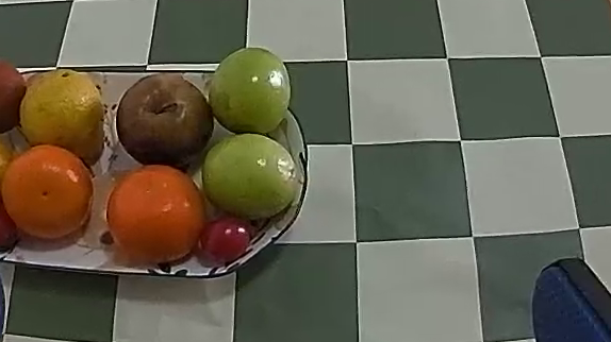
**Question:** Would you mind estimating how wide the green fruit at [249, 86] is? Answer in cm.
**Answer:** 5.2

**Question:** From where this photo was taken, how far away is the plate? Answer in cm.
**Answer:** 41.5

**Question:** How far is the green fruit at [249, 86] away from the plate at [78, 254]? Answer in cm.
**Answer:** 16.0

